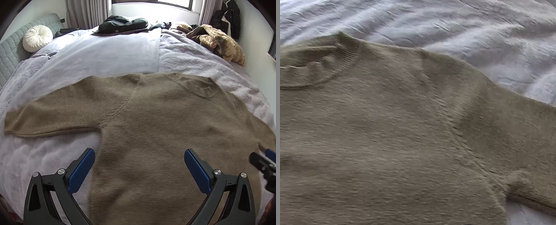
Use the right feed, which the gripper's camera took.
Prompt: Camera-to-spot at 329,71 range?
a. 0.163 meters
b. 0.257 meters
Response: b

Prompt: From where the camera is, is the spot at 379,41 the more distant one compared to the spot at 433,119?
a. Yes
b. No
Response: a

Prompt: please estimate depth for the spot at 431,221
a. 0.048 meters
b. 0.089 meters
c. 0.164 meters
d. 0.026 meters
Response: c

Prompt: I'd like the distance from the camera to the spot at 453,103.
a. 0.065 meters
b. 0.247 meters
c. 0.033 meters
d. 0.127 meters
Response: b

